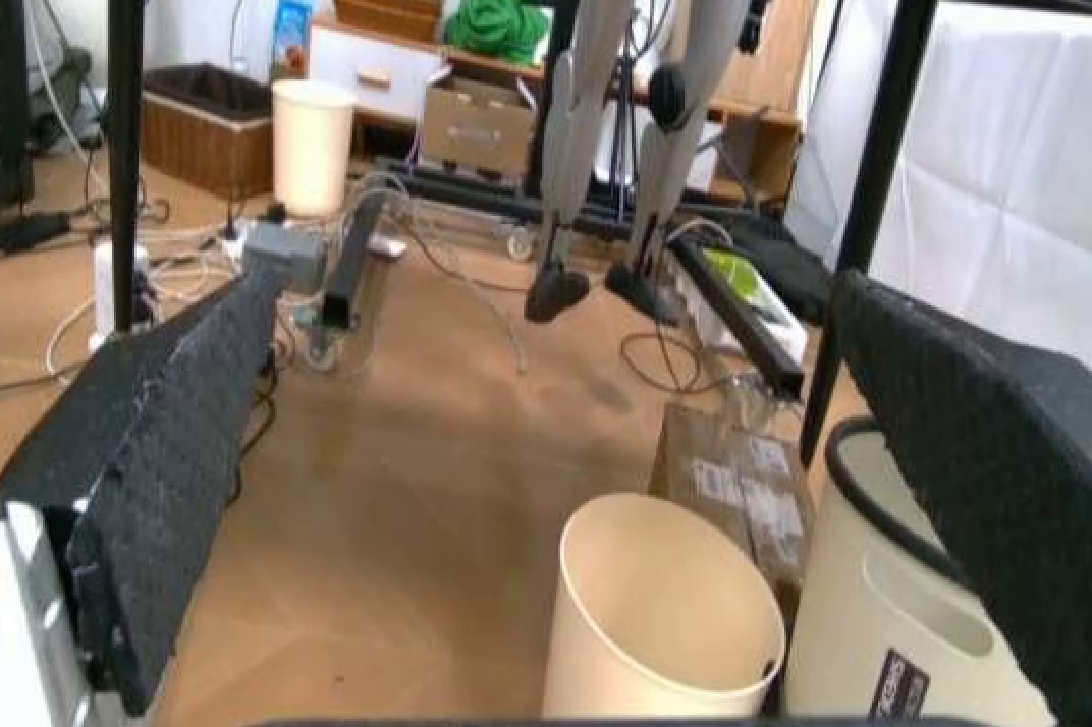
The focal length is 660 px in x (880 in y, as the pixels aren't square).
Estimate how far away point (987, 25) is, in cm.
156.1
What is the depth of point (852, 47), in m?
2.113
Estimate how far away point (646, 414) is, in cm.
146.8
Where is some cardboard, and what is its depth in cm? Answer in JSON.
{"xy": [479, 125], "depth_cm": 212.4}
